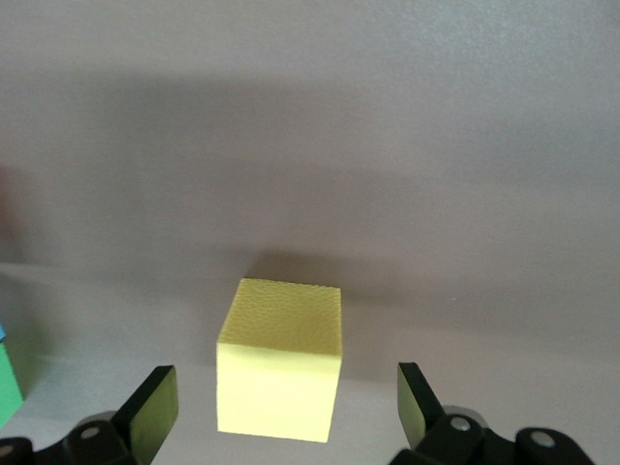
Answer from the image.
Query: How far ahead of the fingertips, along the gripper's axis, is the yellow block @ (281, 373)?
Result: approx. 0.012 meters
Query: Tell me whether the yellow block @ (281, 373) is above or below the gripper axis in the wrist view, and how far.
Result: 0.007 meters down
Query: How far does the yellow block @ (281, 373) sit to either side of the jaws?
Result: 0.004 meters to the left
